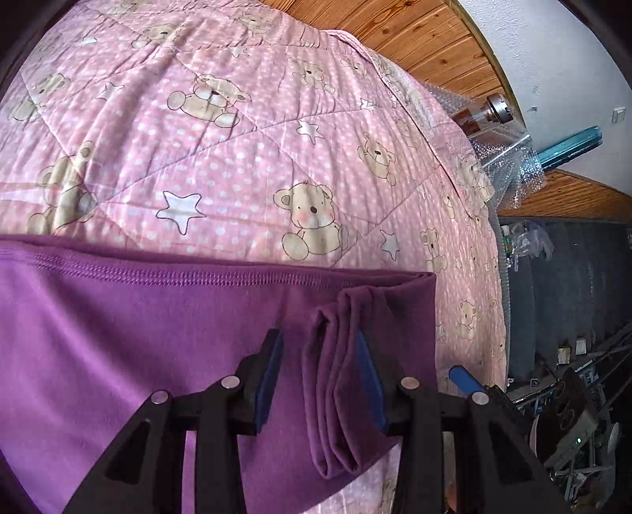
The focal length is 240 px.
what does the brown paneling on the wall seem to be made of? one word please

wood

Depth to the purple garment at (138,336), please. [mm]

97 millimetres

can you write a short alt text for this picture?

two black gripper arms work on a partly folded purple cloth lying on pink bedding with teddy bears and stars.

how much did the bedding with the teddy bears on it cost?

i can't tell the price of the bedding from a photo.

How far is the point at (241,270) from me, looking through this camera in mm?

134 millimetres

